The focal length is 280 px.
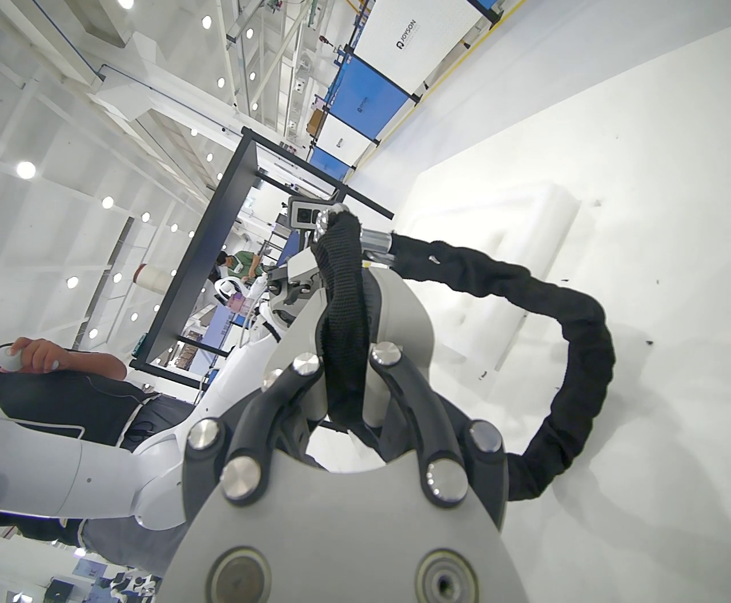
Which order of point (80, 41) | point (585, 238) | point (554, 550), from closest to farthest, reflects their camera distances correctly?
point (554, 550), point (585, 238), point (80, 41)

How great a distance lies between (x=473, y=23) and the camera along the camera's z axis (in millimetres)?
2328

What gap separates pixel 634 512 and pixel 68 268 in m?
5.471

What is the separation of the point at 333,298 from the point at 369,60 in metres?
4.073

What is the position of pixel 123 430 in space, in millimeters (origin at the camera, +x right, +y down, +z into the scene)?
(-590, 352, 659)

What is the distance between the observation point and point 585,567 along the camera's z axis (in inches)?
6.02

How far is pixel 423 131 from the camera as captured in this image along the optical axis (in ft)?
9.490

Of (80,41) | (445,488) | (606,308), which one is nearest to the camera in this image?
(445,488)

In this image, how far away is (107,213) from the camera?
13.041 feet

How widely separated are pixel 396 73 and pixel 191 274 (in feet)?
11.908

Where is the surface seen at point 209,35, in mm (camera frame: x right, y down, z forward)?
(-2327, -4101, 4044)

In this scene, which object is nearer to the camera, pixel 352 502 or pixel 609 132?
pixel 352 502

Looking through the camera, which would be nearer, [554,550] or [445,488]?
[445,488]

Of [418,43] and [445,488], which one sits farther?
[418,43]

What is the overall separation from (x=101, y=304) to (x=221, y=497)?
20.092 feet

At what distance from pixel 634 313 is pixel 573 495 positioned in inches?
5.62

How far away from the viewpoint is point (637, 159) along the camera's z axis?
23.4 cm

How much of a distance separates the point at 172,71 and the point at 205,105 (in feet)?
3.373

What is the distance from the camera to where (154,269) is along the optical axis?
2.494 feet

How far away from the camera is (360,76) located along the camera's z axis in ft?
10.932

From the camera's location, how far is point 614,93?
281 mm

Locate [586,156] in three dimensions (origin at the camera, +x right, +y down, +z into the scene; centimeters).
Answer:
(26.1, -15.3, 28.8)

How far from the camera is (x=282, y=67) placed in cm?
522.7
